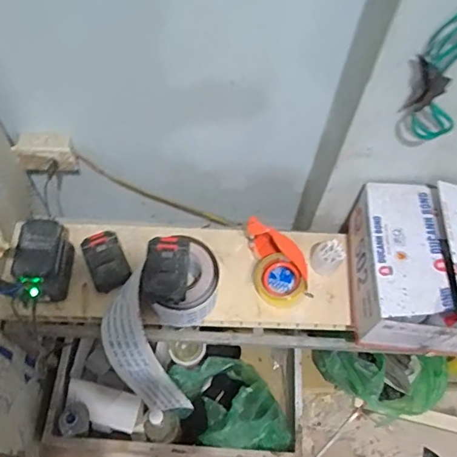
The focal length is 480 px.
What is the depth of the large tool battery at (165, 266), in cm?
84.2
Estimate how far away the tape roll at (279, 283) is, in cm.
93.7
